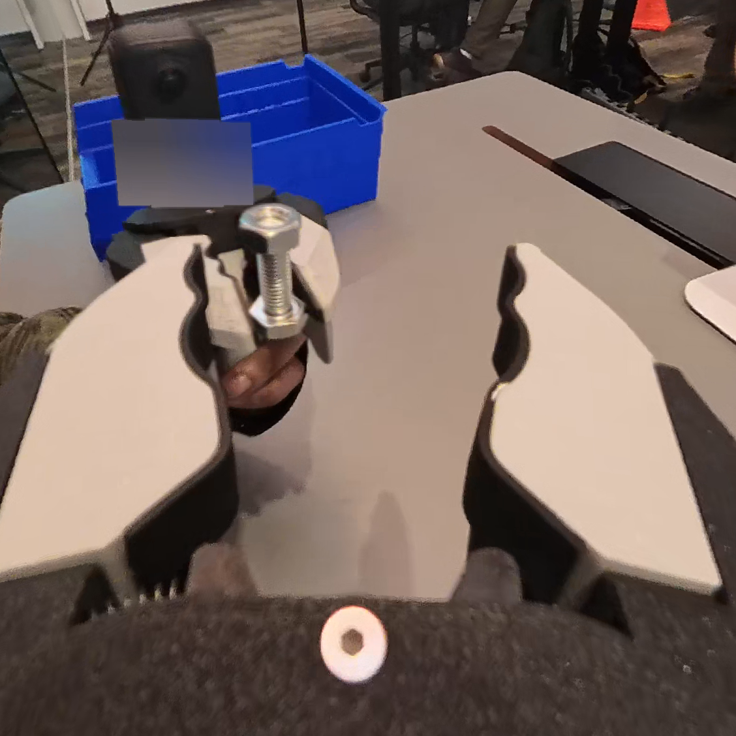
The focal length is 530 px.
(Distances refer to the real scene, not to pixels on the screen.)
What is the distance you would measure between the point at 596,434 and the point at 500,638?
0.115 ft

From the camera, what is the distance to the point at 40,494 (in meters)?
0.07

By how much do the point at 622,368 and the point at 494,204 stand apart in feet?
1.59

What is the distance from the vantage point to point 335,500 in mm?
335

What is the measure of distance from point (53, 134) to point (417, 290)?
2.87 metres

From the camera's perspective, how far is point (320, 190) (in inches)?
19.96

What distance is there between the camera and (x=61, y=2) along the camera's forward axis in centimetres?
354.9

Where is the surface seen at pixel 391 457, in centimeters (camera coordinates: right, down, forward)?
(1.6, 5.3, 35.1)

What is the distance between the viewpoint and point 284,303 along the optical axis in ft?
0.53

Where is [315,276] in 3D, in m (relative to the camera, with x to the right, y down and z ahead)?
(-0.017, -0.032, 0.172)

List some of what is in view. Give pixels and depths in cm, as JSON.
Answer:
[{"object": "blue bin", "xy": [327, 128], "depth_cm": 45.6}, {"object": "black strip", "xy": [680, 196], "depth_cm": 52.4}, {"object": "bolt", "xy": [273, 282], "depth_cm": 15.3}]

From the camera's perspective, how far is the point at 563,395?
0.08 meters

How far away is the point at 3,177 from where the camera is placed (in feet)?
6.54

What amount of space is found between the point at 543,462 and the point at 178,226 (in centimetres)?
20.2

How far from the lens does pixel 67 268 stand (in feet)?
1.65
